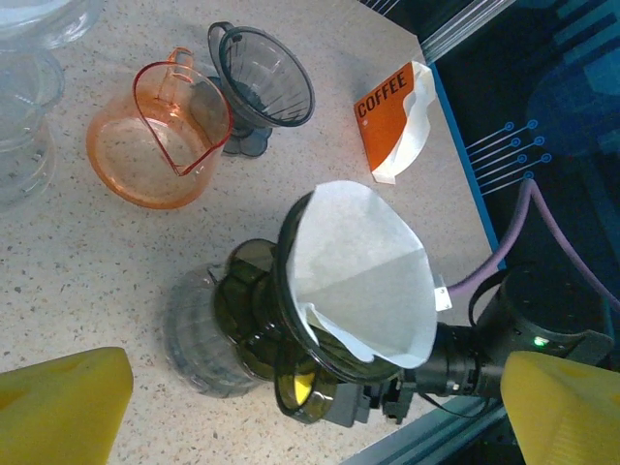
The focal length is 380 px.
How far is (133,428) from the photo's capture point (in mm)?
260

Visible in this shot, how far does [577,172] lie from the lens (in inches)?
26.28

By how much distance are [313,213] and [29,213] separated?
0.210m

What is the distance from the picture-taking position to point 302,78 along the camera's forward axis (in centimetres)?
38.8

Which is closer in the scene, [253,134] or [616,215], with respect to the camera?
[253,134]

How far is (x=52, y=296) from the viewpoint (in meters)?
0.257

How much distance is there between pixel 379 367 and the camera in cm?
18.4

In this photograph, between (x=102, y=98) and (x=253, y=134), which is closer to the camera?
(x=102, y=98)

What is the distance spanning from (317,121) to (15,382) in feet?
1.563

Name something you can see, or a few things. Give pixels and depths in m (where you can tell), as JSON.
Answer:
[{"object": "glass server", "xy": [199, 339]}, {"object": "white coffee filter", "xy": [358, 272], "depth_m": 0.236}, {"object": "dark dripper", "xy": [283, 301], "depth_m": 0.156}]

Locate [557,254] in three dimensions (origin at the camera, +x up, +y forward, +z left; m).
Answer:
(-0.041, 0.690, -0.458)

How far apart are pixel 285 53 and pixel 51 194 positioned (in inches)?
9.80

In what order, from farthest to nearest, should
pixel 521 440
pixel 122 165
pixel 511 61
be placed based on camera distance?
pixel 511 61
pixel 122 165
pixel 521 440

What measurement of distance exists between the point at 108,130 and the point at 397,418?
33.4cm

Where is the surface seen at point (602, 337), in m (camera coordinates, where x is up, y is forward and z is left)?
(-0.065, 0.231, -0.181)

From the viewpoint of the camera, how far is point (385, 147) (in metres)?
0.525

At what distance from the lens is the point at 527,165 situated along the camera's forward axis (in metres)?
0.731

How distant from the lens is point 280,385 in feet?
0.619
